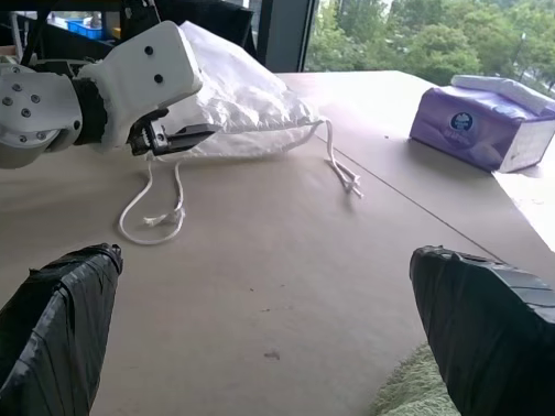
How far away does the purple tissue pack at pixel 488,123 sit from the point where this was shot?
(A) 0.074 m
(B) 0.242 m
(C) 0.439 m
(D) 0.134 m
C
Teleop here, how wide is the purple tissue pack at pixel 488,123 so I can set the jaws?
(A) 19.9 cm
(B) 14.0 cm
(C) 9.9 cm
B
